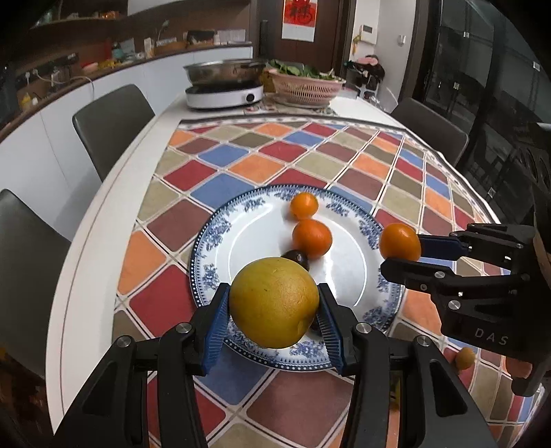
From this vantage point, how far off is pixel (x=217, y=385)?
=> Around 134 millimeters.
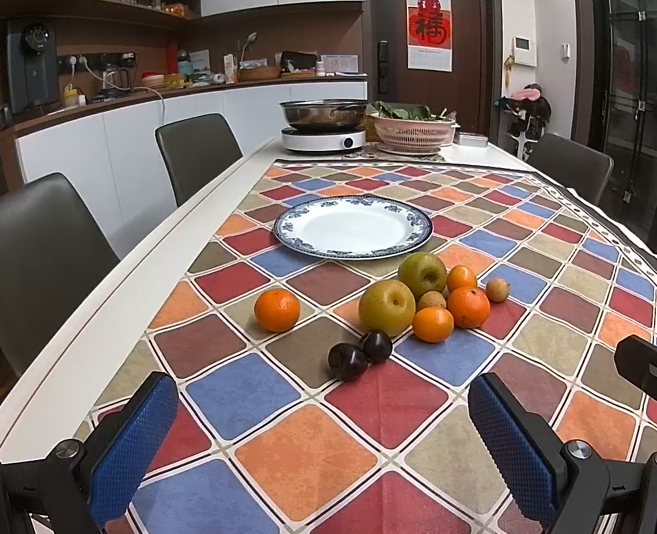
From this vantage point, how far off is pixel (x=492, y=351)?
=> Around 274 millimeters.
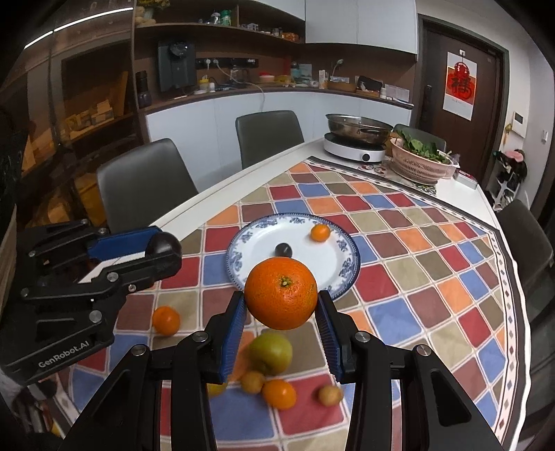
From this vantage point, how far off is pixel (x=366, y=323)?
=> Around 257 millimeters.
